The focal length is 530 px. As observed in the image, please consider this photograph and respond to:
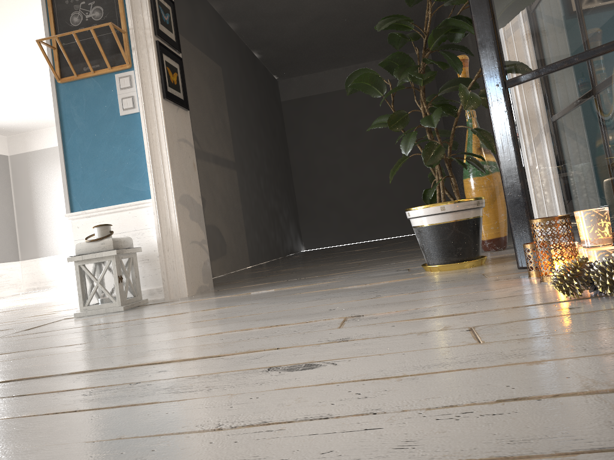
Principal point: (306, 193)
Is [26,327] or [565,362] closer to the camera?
[565,362]

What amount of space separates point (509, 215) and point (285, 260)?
4304 mm

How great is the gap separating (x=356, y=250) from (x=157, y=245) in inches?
123

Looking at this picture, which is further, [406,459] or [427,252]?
[427,252]

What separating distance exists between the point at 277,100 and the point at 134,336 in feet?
24.4

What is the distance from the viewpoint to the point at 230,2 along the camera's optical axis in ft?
19.8

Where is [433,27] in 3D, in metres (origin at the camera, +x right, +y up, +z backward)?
(1.87, 2.46, -7.86)

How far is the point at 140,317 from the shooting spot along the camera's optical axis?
230 cm

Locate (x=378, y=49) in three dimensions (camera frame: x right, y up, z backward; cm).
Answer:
(113, 230, -844)

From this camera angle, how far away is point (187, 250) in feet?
10.3

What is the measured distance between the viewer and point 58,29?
10.8 ft

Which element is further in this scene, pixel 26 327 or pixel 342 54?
pixel 342 54

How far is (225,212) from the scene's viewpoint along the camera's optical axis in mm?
5301

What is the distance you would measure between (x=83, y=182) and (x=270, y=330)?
221cm

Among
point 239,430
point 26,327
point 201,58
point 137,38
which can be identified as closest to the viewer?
point 239,430

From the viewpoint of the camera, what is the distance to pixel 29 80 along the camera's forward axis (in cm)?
748

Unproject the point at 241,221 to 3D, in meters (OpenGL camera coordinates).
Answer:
(-0.71, -0.30, -5.81)

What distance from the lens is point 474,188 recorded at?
2913 millimetres

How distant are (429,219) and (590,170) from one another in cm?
77

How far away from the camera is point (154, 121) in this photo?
312 centimetres

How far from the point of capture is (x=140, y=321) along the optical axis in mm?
2167

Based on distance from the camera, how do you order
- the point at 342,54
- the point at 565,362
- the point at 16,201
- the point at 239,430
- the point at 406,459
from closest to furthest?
the point at 406,459 < the point at 239,430 < the point at 565,362 < the point at 342,54 < the point at 16,201

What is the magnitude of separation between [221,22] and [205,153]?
210cm
